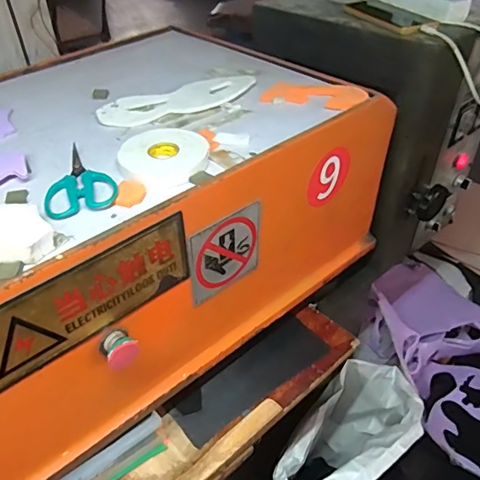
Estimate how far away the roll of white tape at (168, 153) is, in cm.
61.0
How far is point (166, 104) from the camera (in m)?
0.748
